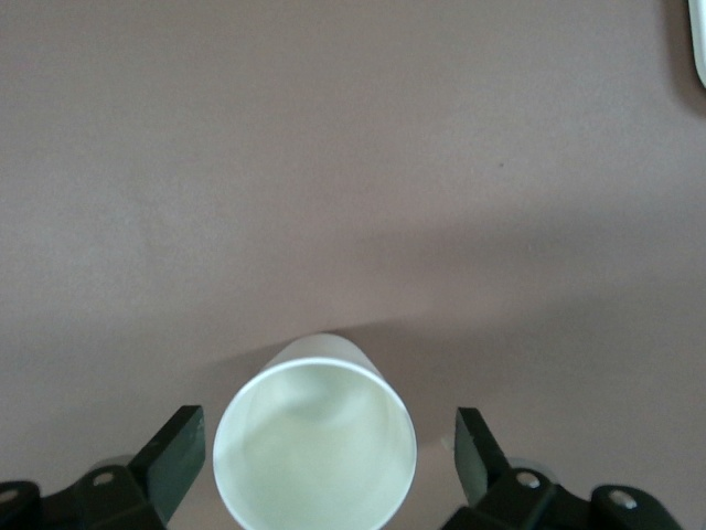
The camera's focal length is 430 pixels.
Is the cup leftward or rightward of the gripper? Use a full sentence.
From the hand's current position, the cup is to the left.

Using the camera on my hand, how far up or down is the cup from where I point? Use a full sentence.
In the tool frame, the up-or-down offset from the tool line to the cup is 0.035m down.

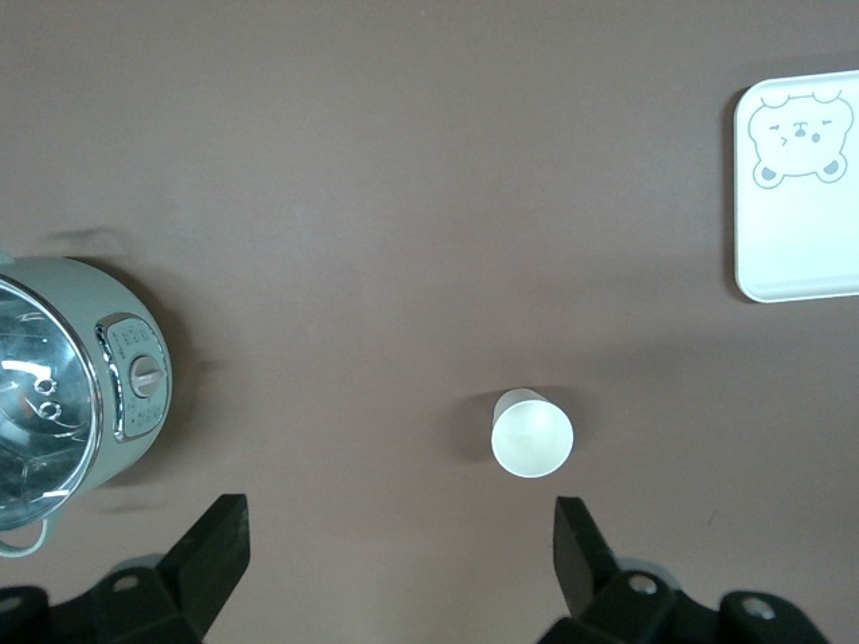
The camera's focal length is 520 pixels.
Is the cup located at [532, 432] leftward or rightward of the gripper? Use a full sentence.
From the hand's current position, the cup located at [532, 432] is to the right.

